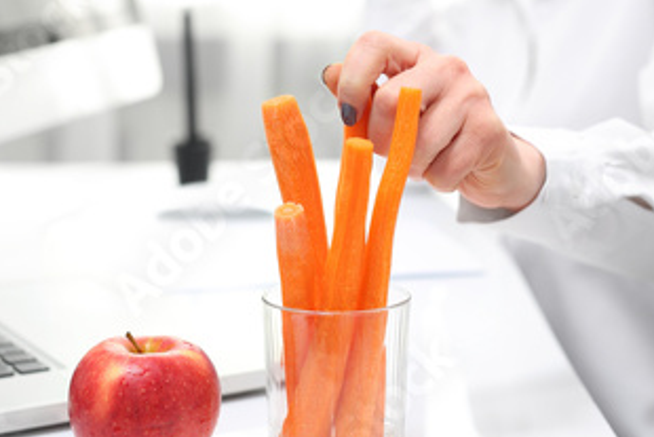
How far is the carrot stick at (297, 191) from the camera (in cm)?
56.5
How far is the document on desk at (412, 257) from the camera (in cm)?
95.5
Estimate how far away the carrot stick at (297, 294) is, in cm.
55.2
